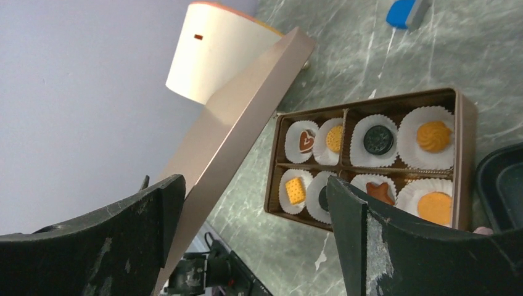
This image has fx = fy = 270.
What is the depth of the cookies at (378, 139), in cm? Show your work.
Physical span ~ 4.6 cm
Opposite edges: (378, 125), (378, 155)
Apparent span = 155 - 125 = 30 px
Depth = focal length * physical span / apparent span = 270 * 4.6 / 30 = 41.4 cm
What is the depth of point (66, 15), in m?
0.604
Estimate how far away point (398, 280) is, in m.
0.069
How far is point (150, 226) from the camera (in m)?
0.108
